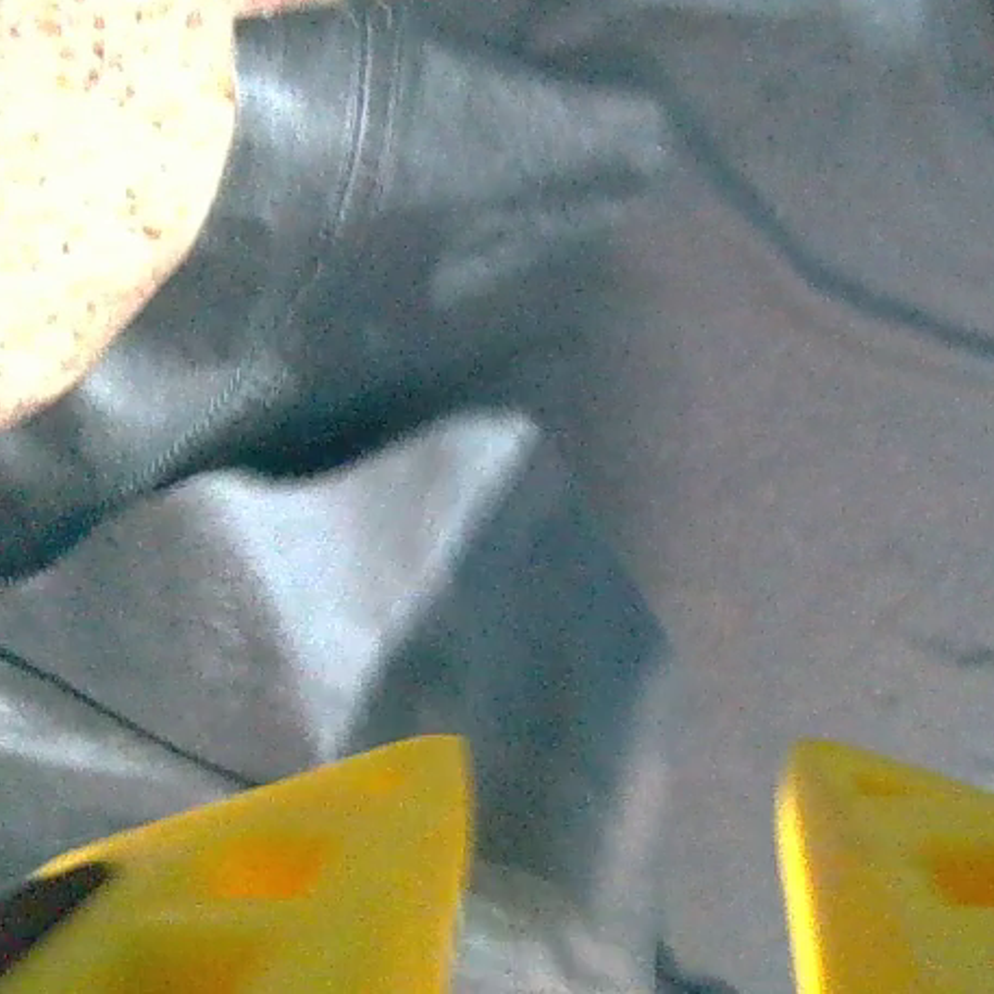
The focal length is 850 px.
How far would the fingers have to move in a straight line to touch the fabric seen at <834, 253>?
about 18.7 centimetres

